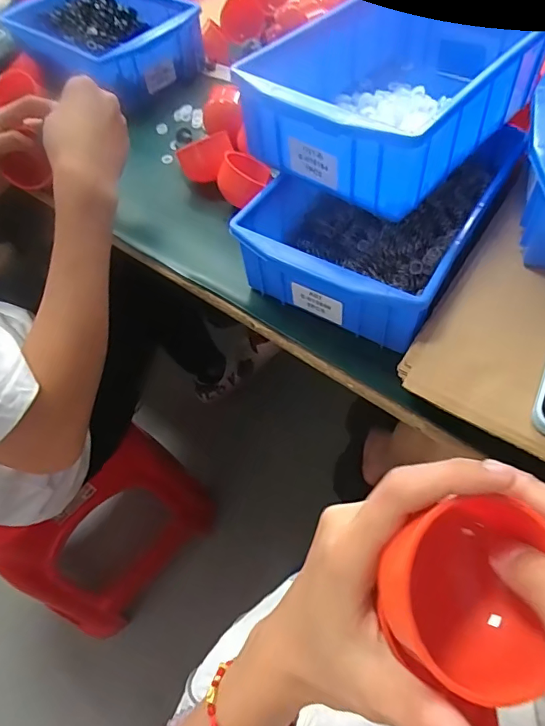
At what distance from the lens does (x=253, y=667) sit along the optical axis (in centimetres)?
22.3

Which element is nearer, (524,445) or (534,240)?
(524,445)

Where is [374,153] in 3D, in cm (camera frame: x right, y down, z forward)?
(7.2, -14.8, 34.1)

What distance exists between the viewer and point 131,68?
62.3 centimetres

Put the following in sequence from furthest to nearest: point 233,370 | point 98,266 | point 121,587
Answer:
point 233,370
point 121,587
point 98,266

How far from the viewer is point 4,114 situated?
52.3cm

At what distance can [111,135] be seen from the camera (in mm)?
456

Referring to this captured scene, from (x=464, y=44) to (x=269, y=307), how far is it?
316 mm

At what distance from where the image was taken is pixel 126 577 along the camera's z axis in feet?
2.808

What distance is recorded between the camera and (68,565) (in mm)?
1001

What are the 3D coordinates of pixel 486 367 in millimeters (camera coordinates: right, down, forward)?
(152, 3, 337)

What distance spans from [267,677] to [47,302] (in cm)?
33.8

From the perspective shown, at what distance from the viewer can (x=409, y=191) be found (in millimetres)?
360

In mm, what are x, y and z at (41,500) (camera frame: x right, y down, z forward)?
(-285, 171, 590)

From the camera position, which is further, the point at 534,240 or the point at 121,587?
the point at 121,587

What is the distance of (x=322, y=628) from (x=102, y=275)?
0.361 meters

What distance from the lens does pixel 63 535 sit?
71.9cm

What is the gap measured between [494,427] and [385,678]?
204mm

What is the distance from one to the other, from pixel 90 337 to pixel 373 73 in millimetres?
392

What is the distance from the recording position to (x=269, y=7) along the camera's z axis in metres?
0.744

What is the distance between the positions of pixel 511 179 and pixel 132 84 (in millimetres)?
491

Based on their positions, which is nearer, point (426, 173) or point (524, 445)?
point (524, 445)

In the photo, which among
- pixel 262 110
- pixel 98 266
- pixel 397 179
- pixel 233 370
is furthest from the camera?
pixel 233 370
